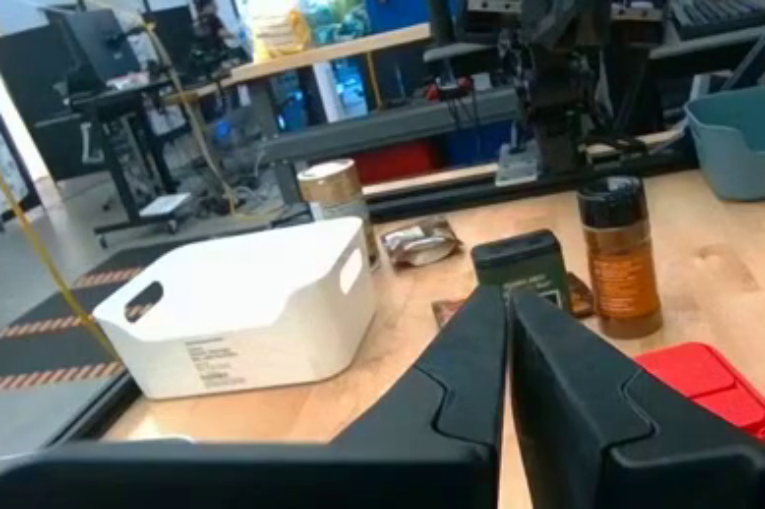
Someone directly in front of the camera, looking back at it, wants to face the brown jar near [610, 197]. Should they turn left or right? left
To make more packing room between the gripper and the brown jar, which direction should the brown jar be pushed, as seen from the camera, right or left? right
